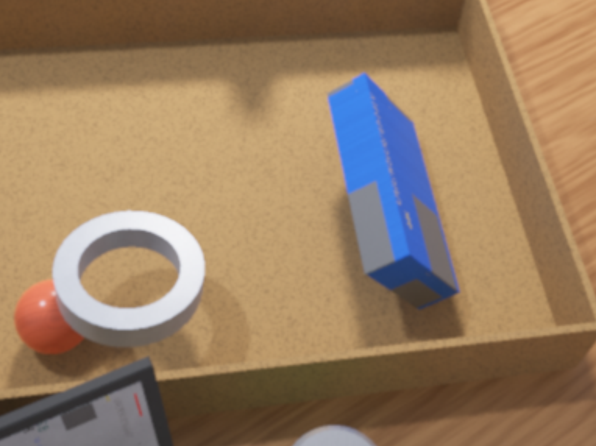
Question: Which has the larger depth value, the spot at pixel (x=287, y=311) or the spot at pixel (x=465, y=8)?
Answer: the spot at pixel (x=465, y=8)

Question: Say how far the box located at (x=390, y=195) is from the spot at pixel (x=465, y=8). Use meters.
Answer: It comes to 0.302m.

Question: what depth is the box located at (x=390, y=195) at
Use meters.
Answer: Depth: 0.686m.

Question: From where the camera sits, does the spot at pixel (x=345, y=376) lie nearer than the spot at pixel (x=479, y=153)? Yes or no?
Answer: Yes

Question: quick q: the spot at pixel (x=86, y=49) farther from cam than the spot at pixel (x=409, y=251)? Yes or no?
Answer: Yes

